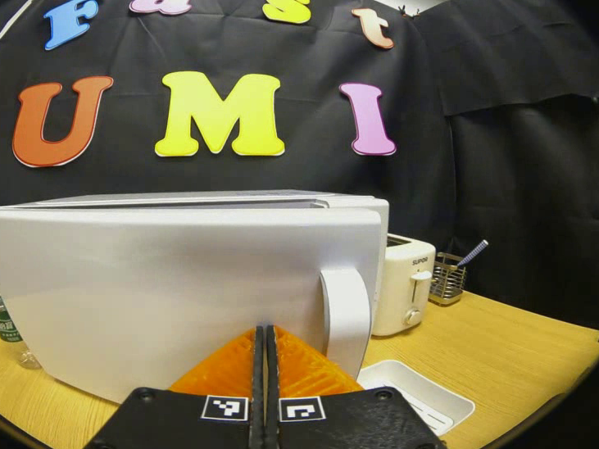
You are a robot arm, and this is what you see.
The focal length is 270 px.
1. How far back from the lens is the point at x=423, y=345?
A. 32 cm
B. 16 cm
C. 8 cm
A
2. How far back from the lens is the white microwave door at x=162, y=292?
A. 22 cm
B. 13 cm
B
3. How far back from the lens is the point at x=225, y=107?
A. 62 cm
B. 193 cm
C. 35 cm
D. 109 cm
A
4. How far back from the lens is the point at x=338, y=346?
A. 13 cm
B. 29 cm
A
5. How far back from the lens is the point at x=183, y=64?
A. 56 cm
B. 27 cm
A
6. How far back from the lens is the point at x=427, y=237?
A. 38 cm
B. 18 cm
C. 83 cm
C
